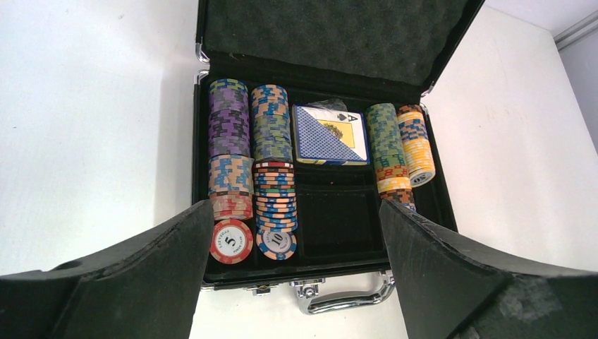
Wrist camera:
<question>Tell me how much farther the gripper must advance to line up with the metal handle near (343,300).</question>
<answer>0.5 in more.</answer>
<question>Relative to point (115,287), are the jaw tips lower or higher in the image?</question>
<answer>In the image, the jaw tips appear higher than point (115,287).</answer>
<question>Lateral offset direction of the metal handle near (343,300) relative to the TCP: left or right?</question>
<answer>Right, judging by the image.</answer>
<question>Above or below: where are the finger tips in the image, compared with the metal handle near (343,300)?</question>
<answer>In the image, the finger tips are above the metal handle near (343,300).</answer>
